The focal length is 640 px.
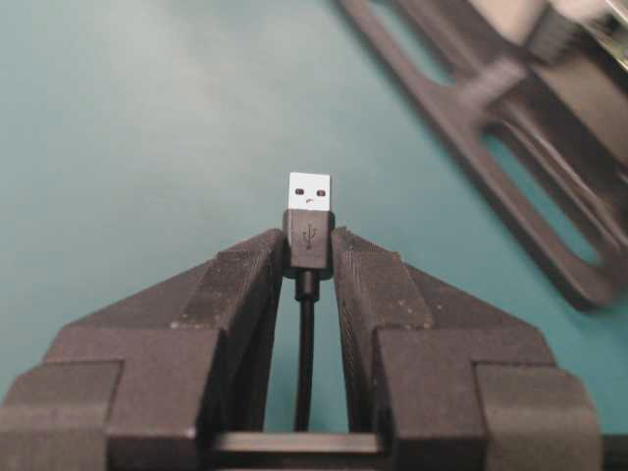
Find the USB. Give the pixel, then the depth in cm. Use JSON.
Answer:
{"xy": [309, 224], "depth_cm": 16.6}

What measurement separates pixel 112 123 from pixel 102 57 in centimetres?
3.0

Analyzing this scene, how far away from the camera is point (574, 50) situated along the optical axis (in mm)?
233

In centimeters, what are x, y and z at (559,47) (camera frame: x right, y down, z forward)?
(9.1, -7.2, 23.2)

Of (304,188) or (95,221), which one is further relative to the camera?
(95,221)

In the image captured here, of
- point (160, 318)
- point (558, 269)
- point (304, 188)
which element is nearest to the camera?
point (160, 318)

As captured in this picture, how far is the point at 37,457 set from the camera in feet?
0.22

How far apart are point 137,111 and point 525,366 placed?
0.21 m

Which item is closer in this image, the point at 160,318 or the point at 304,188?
the point at 160,318

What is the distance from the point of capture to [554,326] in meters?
0.23

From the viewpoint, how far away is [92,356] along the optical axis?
0.259ft

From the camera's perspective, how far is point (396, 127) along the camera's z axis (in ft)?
0.84

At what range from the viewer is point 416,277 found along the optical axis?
0.11m

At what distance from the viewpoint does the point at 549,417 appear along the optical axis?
0.229 ft

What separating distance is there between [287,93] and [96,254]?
99 millimetres

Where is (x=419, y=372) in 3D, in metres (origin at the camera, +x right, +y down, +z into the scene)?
(0.013, 0.015, 0.077)

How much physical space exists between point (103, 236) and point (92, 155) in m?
0.04

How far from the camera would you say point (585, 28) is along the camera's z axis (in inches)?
9.08
